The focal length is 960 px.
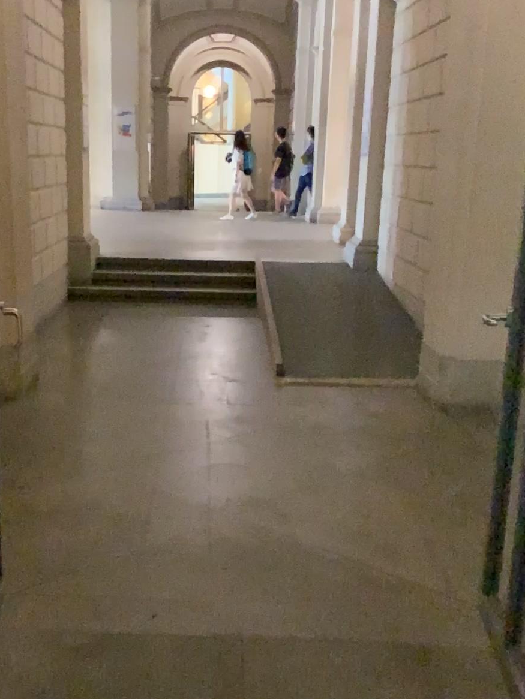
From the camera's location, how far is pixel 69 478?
445cm

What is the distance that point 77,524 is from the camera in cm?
393

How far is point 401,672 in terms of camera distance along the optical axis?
2875mm

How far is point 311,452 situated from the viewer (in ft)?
16.2

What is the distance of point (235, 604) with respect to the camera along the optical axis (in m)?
3.28

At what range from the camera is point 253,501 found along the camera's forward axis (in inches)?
168

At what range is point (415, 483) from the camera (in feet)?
15.0

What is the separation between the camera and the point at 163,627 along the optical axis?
3.10 metres
